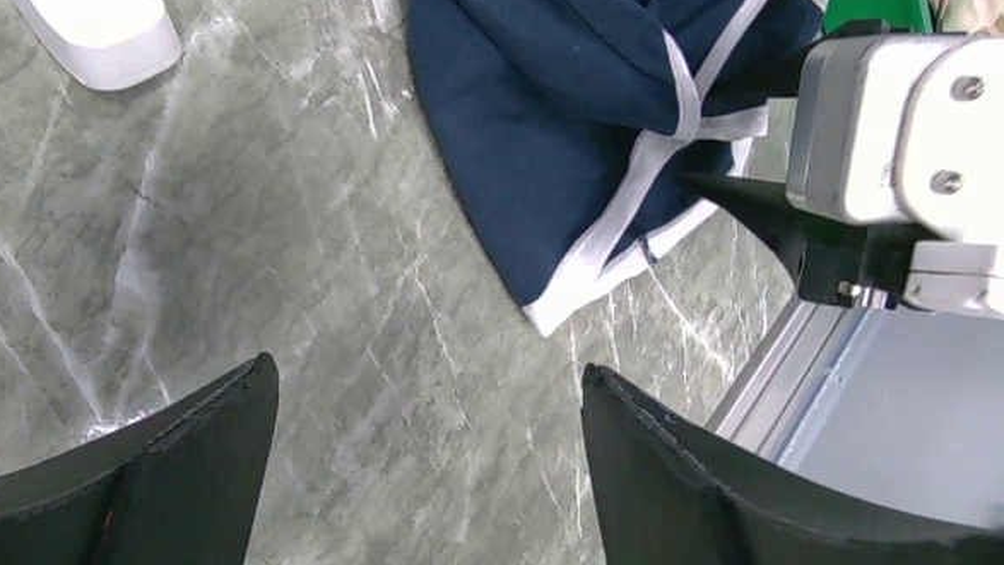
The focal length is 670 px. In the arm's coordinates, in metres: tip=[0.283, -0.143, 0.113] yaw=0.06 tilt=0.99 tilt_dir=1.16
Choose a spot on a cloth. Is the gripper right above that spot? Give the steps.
Cloth: pixel (568, 53)
Where the gripper would land: (270, 336)
Error right in the picture ≈ 0.100 m
Error up in the picture ≈ 0.106 m
Picture right, in the arm's axes = (cos(yaw), sin(yaw)) = (cos(0.06), sin(0.06)) = (0.998, 0.060)
Picture up, in the arm's axes = (-sin(yaw), cos(yaw)) = (-0.060, 0.998)
Move = error right × picture right + error up × picture up = 0.100 × (0.998, 0.060) + 0.106 × (-0.060, 0.998) = (0.093, 0.112) m
Target = tip + move = (0.283, -0.143) + (0.093, 0.112) = (0.376, -0.031) m
Distance to move = √(0.093² + 0.112²) = 0.146 m
Lined up (within 0.02 m)? 0.146 ≥ 0.02, so no
